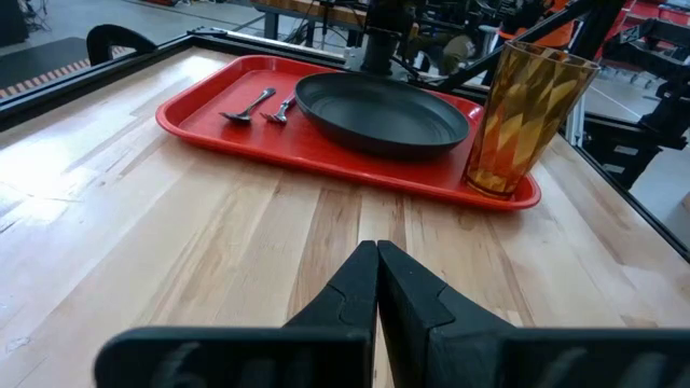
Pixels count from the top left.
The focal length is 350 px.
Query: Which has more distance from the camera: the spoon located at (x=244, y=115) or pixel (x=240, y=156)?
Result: The spoon located at (x=244, y=115) lies farther out.
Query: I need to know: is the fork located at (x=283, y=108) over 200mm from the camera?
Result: yes
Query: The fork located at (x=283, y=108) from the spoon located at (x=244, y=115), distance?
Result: About 6.1cm apart.
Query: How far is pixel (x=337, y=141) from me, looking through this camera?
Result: I'd estimate 43.1cm.
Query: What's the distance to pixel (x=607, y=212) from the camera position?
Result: I'd say 43.2cm.
